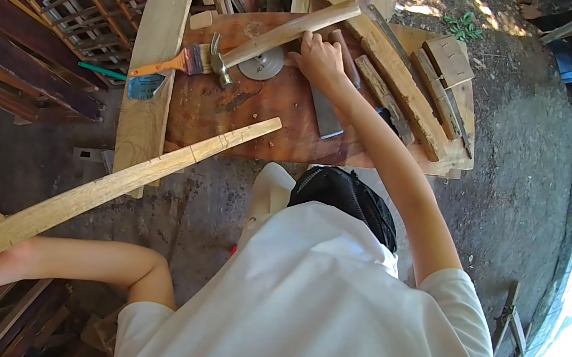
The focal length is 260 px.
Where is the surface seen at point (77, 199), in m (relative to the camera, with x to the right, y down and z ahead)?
(-0.162, 0.020, 0.151)

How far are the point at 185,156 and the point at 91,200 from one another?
0.118 m

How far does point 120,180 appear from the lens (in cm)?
18.9

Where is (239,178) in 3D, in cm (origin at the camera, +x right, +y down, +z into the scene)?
(-25.9, 0.0, 142.4)

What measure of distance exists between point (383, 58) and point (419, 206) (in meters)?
0.296

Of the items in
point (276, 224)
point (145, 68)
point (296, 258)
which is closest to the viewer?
point (296, 258)

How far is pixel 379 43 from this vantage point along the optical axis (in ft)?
1.431

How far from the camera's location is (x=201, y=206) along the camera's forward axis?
1.438 metres

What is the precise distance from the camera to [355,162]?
0.488m

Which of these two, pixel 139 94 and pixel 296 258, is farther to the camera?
pixel 139 94

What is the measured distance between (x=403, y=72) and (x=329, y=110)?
0.172 m

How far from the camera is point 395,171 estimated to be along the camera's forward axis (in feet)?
1.163

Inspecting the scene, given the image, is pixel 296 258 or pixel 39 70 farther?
pixel 39 70

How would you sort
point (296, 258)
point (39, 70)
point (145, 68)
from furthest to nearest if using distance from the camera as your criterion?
point (39, 70) > point (145, 68) > point (296, 258)

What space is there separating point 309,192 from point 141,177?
0.302 meters

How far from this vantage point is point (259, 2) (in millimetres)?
1322

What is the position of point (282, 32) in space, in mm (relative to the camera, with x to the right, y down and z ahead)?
(1, -272, 424)

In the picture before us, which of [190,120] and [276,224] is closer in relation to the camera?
[276,224]

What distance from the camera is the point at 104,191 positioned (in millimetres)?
175

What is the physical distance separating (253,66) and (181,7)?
0.759ft

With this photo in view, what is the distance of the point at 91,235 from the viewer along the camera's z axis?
152.9 centimetres

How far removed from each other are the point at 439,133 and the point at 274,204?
373 millimetres

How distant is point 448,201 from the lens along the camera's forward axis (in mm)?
1348
